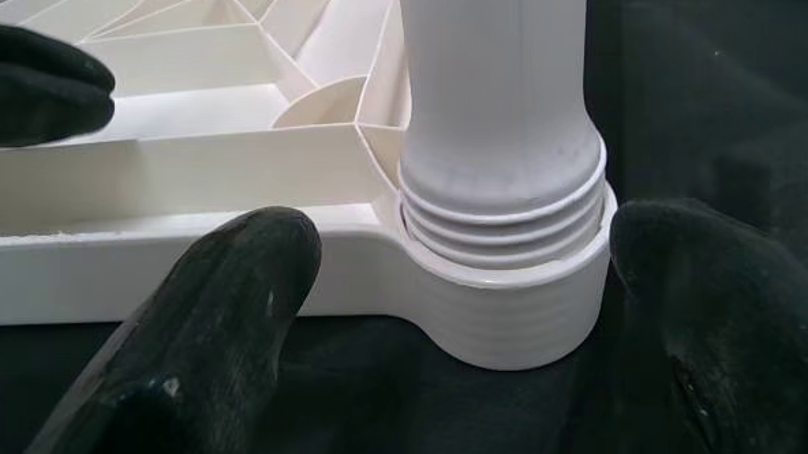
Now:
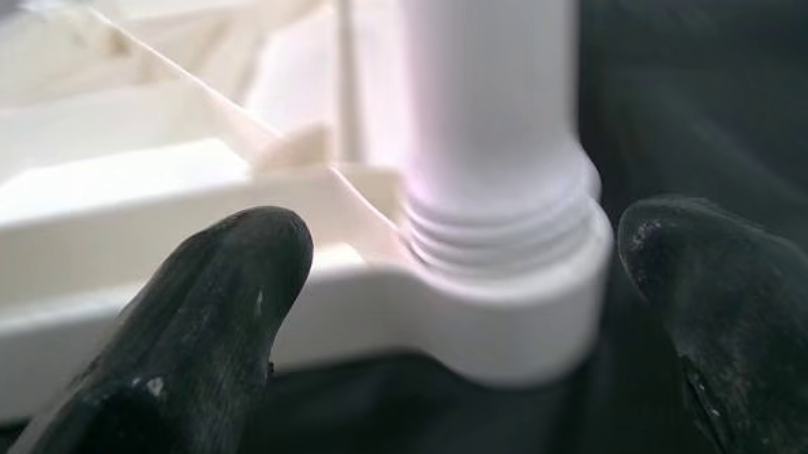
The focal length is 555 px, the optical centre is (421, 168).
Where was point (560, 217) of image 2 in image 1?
moved
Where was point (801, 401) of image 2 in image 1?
on the gripper
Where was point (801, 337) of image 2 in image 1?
on the gripper
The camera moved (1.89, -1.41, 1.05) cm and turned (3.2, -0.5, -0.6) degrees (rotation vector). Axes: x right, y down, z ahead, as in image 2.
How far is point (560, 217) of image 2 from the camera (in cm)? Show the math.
Same point in image 1: it moved, so can't triangulate
Depth by eye: about 12.7 cm
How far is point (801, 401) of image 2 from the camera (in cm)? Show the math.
Same point in image 1: it moves with the camera, so can't triangulate
Depth by eye: about 6.0 cm
